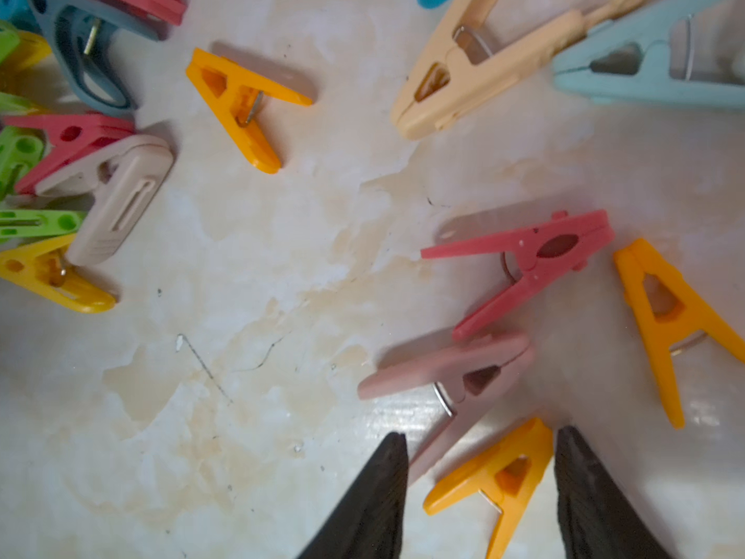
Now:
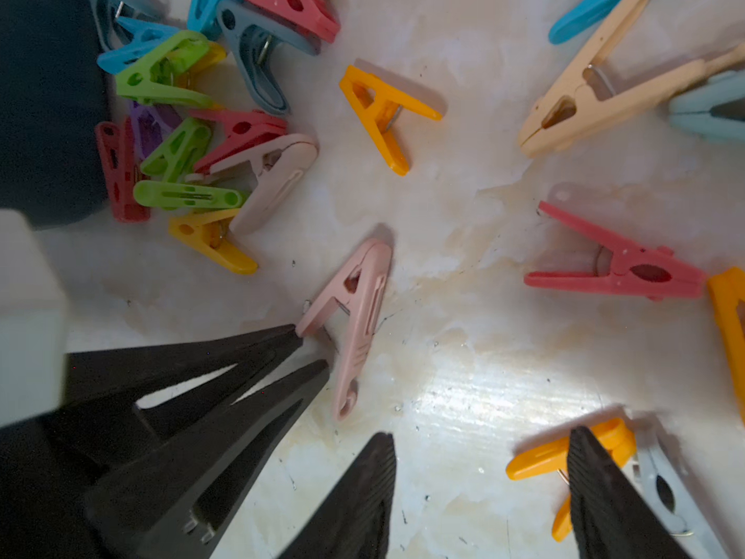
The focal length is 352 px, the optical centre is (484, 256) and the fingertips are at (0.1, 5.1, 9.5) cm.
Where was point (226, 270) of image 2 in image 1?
[72, 311]
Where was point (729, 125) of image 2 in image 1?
[612, 80]
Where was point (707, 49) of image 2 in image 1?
[588, 3]
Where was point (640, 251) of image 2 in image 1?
[543, 230]
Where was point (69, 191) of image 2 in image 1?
out of view
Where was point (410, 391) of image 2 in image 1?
[310, 426]
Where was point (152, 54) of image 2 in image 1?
out of view
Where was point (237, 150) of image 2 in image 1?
[67, 162]
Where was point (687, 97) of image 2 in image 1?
[566, 53]
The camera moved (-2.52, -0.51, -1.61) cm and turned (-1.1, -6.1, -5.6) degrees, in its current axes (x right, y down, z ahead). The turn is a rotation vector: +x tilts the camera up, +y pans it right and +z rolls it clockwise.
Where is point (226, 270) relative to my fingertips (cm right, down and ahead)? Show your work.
Match in image 1: (72, 311)
Lens distortion: small
Corrected for the turn = (72, 311) rotated by (1.1, 6.1, 5.6) degrees = (149, 264)
Shift in x = 149 - 226 = -77 px
Pixels from centre = 149 - 484 = -335 px
Depth = (focal length · move right - pixels from centre · move ahead) / shift = (352 · (-2.52) - (-335) · (-1.61)) / (-77) = (-887.04 - 539.35) / (-77) = -1426.39 / (-77) = 18.5 cm
Right of the camera = (x - centre x) · depth / focal length = (226 - 484) · 18.5 / 352 = -13.6 cm
Down from the camera = (y - centre y) · depth / focal length = (270 - 256) · 18.5 / 352 = 0.7 cm
Offset = (right, down, depth) - fingertips = (-13.6, 0.7, 18.5) - (0.1, 5.1, 9.5) = (-13.7, -4.4, 9.0) cm
Would the fingertips close on that exact spot? no
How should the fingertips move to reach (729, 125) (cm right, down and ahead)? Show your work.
Match in image 1: (612, 80)
Lens distortion: small
Corrected for the turn = (612, 80) rotated by (1.1, 6.1, 5.6) degrees = (676, 79)
Shift in x = 676 - 729 = -53 px
Pixels from centre = 676 - 484 = 192 px
Depth = (focal length · move right - pixels from centre · move ahead) / shift = (352 · (-2.52) - 192 · (-1.61)) / (-53) = (-887.04 - (-309.12)) / (-53) = -577.92 / (-53) = 10.9 cm
Right of the camera ≈ 7.6 cm
Down from the camera ≈ -3.8 cm
Offset = (right, down, depth) - fingertips = (7.6, -3.8, 10.9) - (0.1, 5.1, 9.5) = (7.5, -8.9, 1.4) cm
Would the fingertips close on that exact spot? no
